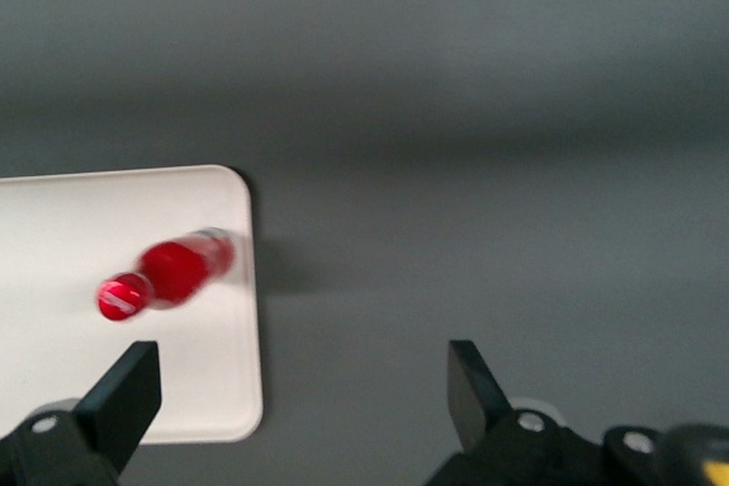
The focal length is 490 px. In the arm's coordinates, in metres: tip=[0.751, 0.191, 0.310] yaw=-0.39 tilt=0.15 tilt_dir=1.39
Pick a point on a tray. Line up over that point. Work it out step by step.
Tray: pixel (32, 256)
Spot straight below the gripper: (332, 242)
Gap right in the image ~ -0.301 m
Gap up in the image ~ -0.011 m
Image right, in the arm's axes = (cos(yaw), sin(yaw)) = (cos(-0.39), sin(-0.39)) = (0.925, -0.380)
Image up, in the arm's axes = (-sin(yaw), cos(yaw)) = (0.380, 0.925)
Move = gap right * image right + gap up * image up = -0.301 * (0.925, -0.380) + (-0.011) * (0.380, 0.925) = (-0.283, 0.104) m
Goal = tip + move = (0.751, 0.191) + (-0.283, 0.104) = (0.468, 0.295) m
Distance to move = sqrt((-0.283)**2 + 0.104**2) = 0.302 m
Lined up already (within 0.02 m)? 0.302 >= 0.02, so no
